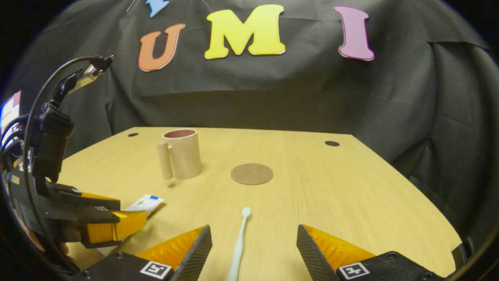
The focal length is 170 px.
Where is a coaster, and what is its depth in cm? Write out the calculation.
Pixel: (250, 174)
Endpoints: (231, 174), (272, 174)
Apparent span = 272 - 231 = 41 px
Real span ≈ 8.7 cm
Depth = focal length × real span / apparent span = 170 × 8.7 / 41 = 36.1 cm
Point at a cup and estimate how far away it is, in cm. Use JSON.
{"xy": [177, 148], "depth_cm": 29.8}
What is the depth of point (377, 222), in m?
0.206
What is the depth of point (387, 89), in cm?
51.0
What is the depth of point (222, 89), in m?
0.654
